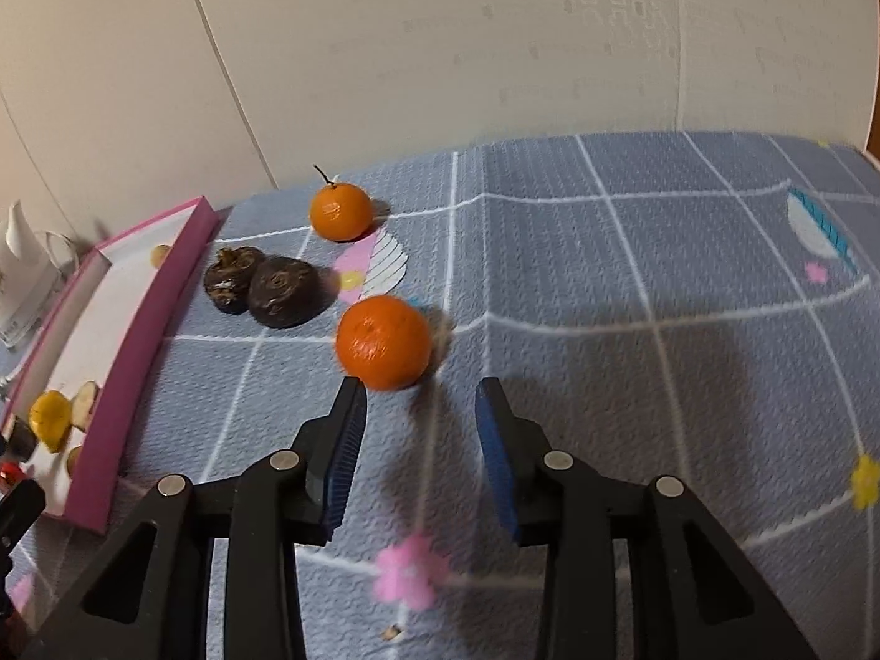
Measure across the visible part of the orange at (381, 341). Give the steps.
Real size ≈ 3.9 cm
Endpoints: (344, 314), (423, 372)
Apparent size = sqrt((423 - 344)^2 + (372 - 314)^2) = 98 px
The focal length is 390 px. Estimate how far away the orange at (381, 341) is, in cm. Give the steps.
Depth = focal length * real size / apparent size = 390 * 3.9 / 98 = 15.5 cm
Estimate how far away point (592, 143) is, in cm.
27.2
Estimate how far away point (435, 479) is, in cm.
12.8
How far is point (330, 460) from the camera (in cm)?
7.7
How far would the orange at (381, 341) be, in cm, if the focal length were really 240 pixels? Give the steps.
Depth = focal length * real size / apparent size = 240 * 3.9 / 98 = 9.6 cm
